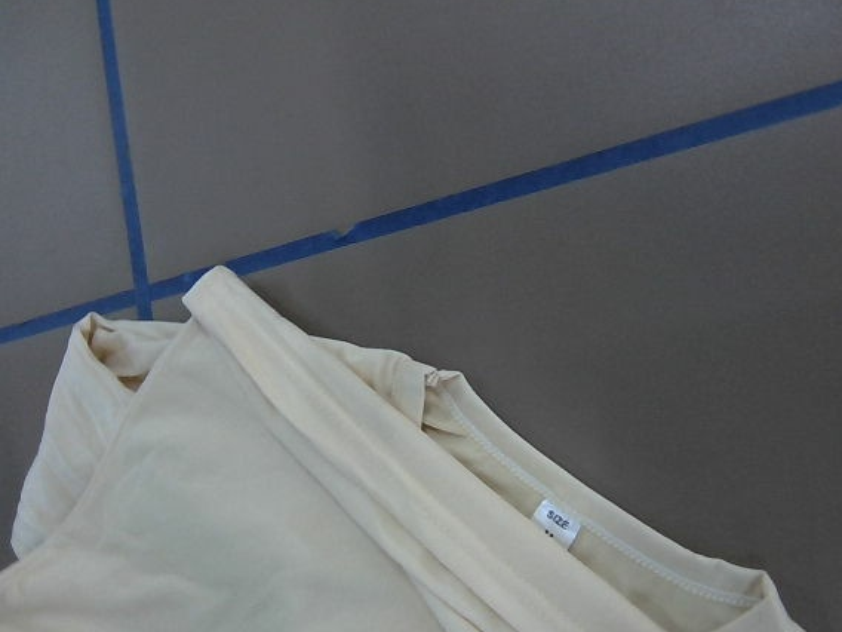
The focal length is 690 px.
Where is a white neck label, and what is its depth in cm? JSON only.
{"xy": [561, 525], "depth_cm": 29.7}
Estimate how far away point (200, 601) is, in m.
0.34
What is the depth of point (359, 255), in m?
0.34
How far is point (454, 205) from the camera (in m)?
0.32
